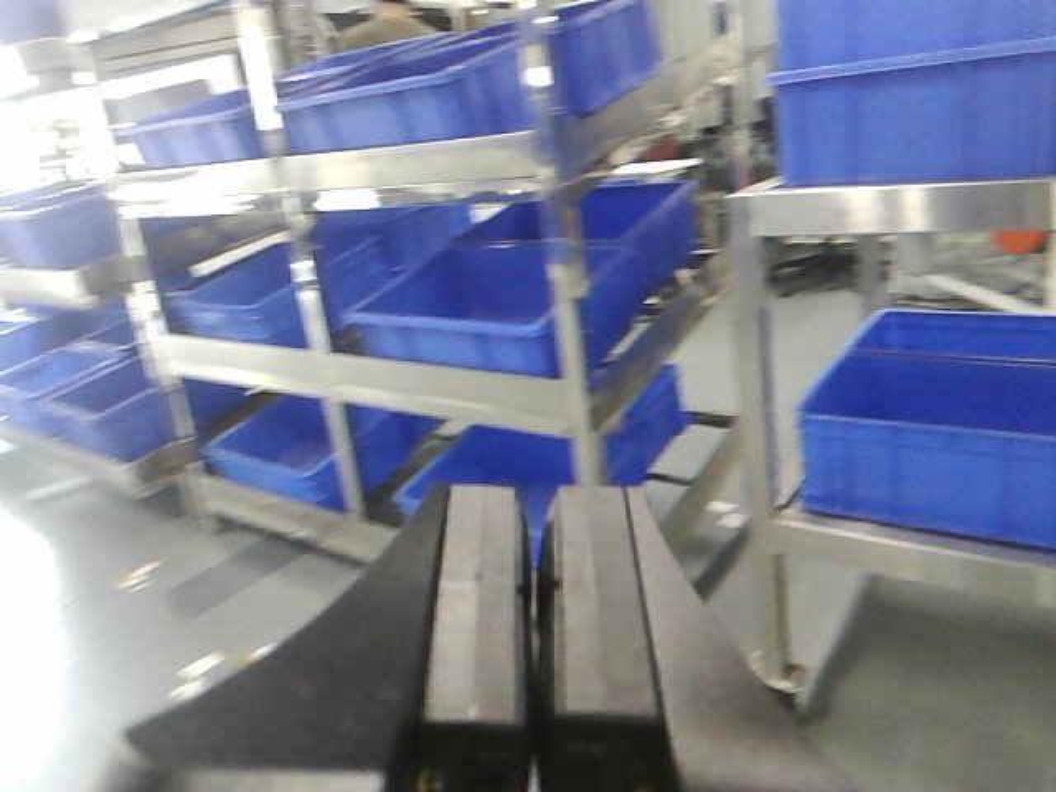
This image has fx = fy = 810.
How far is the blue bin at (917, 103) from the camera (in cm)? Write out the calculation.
Actual size ≈ 15.2 cm
Endpoints: (913, 56), (926, 180)
Size in the image = √((926 - 913)² + (180 - 56)²) = 125 px
Distance from the camera = focal length × actual size / size in the image = 810 × 15.2 / 125 = 98.5 cm
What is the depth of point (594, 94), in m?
1.365
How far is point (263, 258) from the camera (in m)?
2.135
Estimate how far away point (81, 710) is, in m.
1.591
